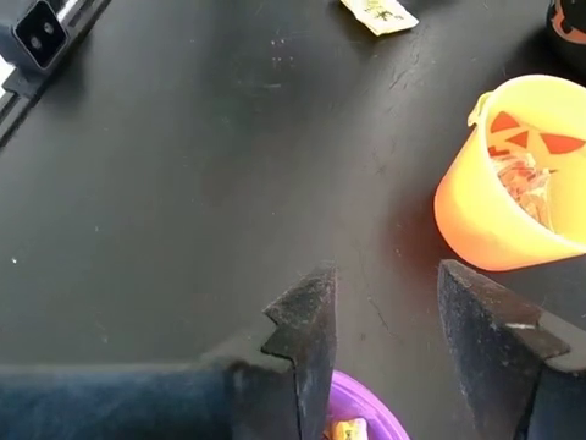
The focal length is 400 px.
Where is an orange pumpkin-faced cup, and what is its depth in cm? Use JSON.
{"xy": [542, 117], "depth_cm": 33.7}
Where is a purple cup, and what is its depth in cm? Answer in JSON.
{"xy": [353, 403], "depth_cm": 20.3}
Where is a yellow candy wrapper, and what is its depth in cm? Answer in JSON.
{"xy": [386, 20], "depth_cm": 44.9}
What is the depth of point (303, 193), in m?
0.348
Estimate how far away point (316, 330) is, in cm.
7.5
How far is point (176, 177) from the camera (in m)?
0.326
